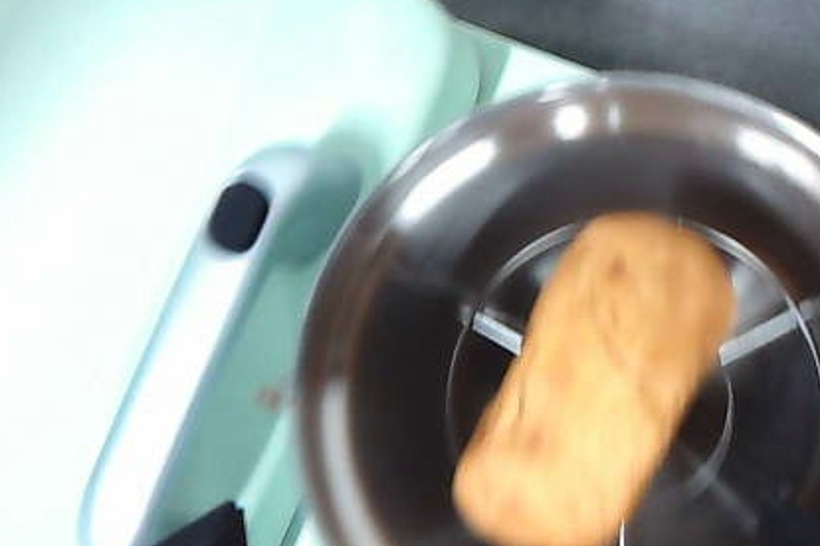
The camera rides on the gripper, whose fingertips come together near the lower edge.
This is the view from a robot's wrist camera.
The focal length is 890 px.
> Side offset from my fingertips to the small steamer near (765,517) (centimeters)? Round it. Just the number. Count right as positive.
+3
